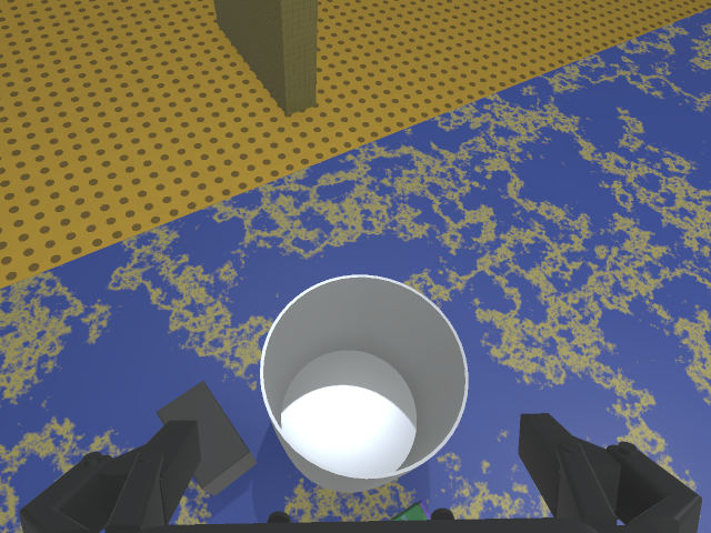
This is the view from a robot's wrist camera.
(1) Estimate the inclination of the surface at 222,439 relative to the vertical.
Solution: 90°
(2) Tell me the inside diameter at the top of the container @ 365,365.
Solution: 4.4 inches
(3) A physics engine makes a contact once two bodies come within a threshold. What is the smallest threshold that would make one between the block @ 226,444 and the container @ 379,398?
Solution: 0.8 inches
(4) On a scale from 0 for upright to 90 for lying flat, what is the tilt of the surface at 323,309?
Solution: 1°
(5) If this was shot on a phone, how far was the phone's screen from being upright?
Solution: 59°
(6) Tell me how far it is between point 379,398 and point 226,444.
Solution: 4.8 inches
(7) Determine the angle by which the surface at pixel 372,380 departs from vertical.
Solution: 90°
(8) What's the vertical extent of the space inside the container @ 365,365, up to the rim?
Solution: 4.6 inches
